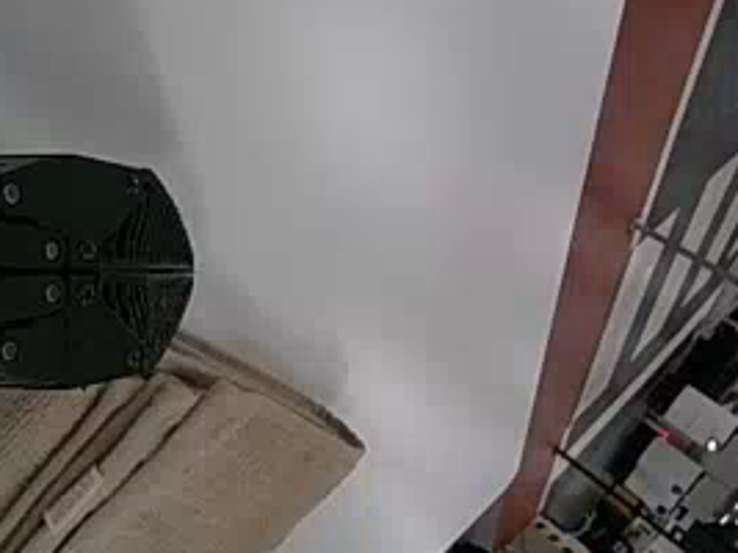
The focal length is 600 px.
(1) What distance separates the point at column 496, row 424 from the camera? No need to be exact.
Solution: 69 centimetres
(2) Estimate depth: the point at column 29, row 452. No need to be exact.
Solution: 22 centimetres
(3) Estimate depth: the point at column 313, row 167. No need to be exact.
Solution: 27 centimetres
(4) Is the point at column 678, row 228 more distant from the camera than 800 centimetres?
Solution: no
